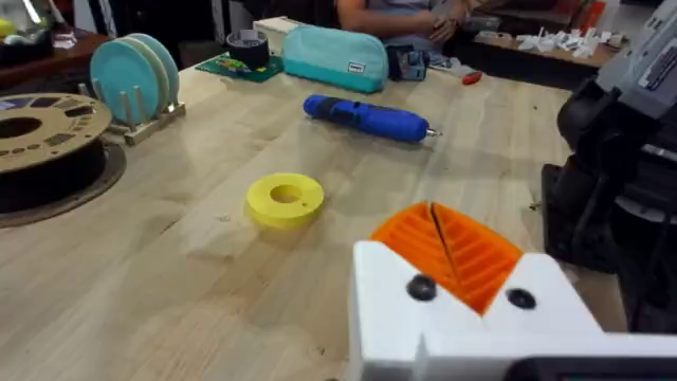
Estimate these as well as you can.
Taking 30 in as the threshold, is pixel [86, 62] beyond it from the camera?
yes
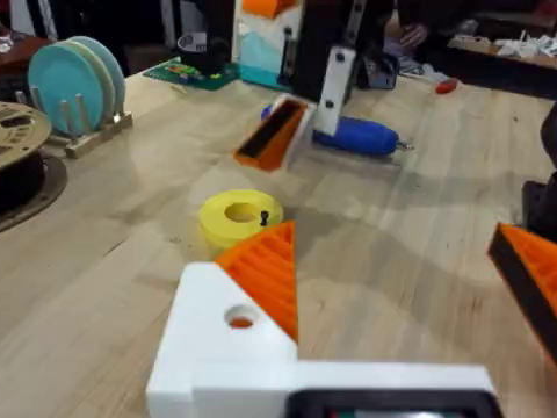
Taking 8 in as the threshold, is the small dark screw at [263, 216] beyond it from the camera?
yes
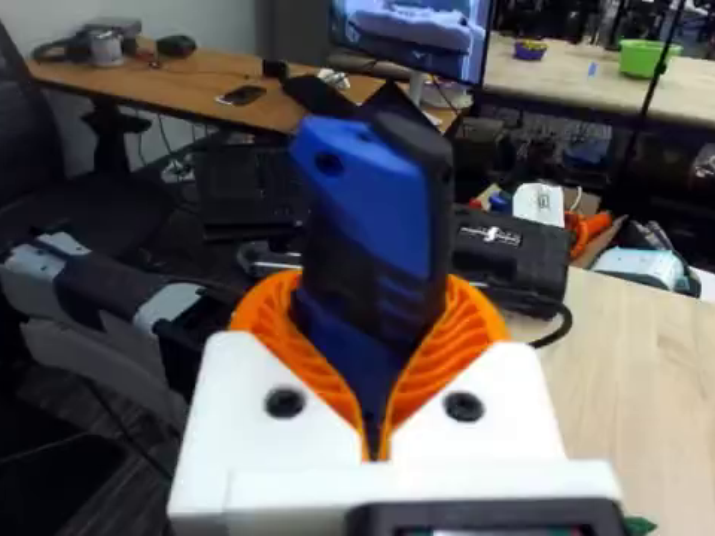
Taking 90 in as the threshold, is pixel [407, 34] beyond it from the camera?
no
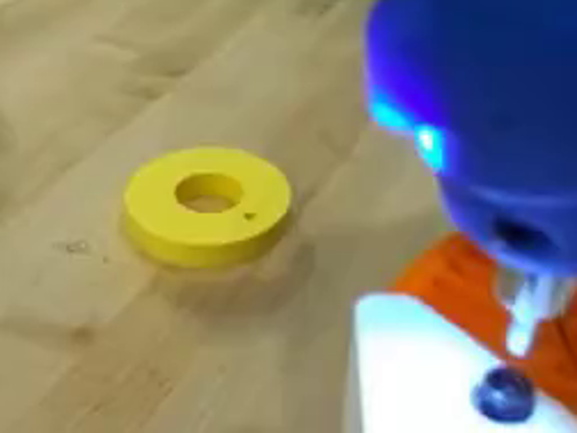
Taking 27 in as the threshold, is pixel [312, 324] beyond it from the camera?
no
